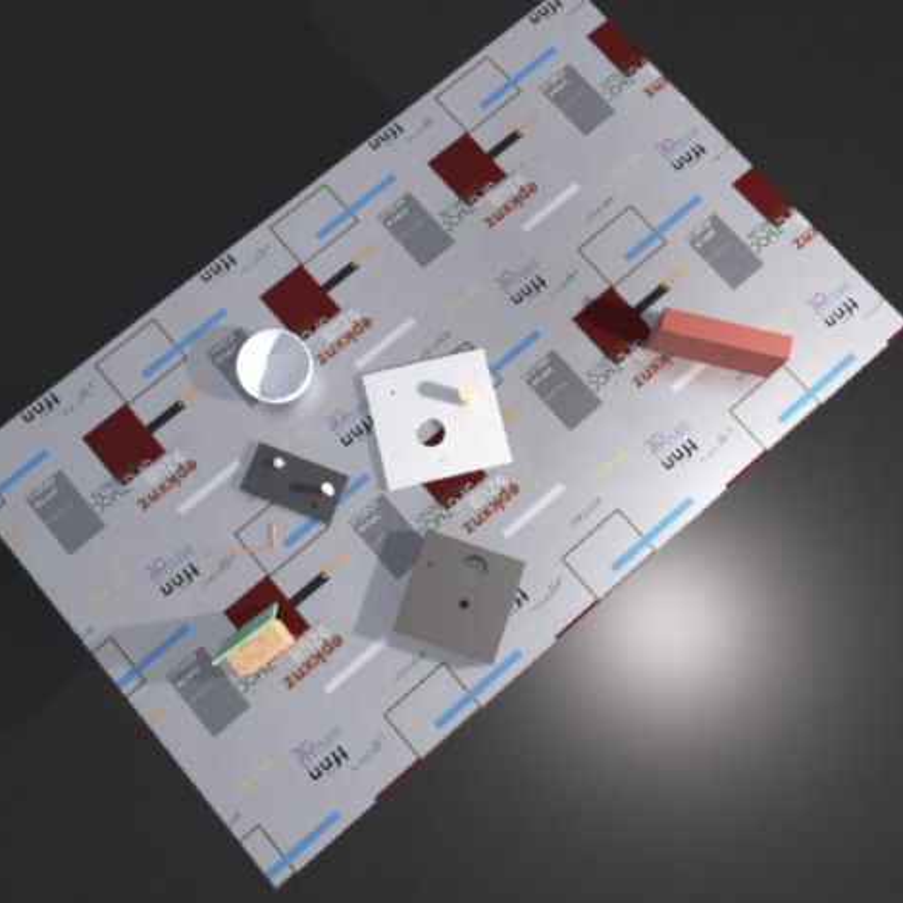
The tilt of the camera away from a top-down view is 11 deg.
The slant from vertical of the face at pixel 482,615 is 90 deg.
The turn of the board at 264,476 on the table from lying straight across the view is 21 deg.
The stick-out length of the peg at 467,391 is 3.9 cm.
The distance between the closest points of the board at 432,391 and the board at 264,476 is 4.2 cm.
